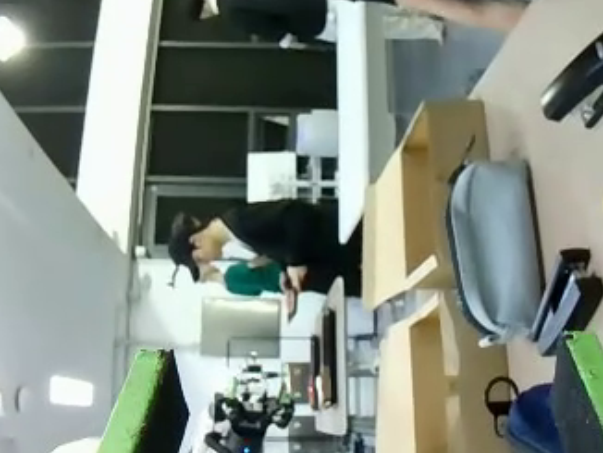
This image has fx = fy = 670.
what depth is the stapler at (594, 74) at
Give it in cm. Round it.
52 cm

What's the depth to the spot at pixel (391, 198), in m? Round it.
1.15 m

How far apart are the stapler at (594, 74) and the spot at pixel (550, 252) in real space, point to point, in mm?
241 mm

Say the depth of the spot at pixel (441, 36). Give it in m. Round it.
4.12 m

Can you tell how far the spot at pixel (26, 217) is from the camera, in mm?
3942 mm

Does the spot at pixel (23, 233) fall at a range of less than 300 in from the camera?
Yes

